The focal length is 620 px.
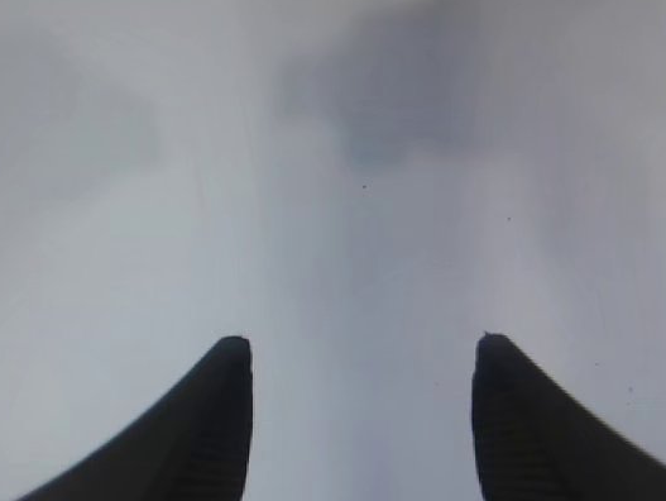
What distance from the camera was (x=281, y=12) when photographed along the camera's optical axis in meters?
0.250

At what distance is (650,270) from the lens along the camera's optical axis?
0.958 ft

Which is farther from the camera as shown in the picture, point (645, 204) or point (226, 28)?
point (645, 204)

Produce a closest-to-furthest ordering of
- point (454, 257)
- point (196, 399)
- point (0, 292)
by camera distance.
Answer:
point (196, 399) → point (0, 292) → point (454, 257)

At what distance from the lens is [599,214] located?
0.932 ft

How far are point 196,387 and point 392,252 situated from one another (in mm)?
179

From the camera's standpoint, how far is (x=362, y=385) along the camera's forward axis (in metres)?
0.275

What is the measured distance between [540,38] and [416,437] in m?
0.185

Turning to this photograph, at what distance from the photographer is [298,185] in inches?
10.22

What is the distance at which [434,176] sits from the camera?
0.269m

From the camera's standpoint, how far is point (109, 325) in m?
0.255

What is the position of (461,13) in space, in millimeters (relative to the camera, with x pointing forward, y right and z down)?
(262, 55, -102)

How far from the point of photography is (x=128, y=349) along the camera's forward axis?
257 mm

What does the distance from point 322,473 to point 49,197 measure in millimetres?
161

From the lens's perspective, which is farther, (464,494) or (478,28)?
(464,494)

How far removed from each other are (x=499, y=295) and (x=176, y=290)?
141 millimetres

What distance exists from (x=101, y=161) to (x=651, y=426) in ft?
0.911

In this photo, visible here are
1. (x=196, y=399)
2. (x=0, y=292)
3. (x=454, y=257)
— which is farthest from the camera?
(x=454, y=257)

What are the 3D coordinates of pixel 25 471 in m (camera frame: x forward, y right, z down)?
(0.256, -0.121, 0.087)

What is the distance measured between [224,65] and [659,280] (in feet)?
0.728

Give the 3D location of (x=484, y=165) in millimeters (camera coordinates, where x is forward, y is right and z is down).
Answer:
(272, 67, -38)

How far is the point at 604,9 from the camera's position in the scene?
0.272 meters

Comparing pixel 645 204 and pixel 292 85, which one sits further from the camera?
pixel 645 204
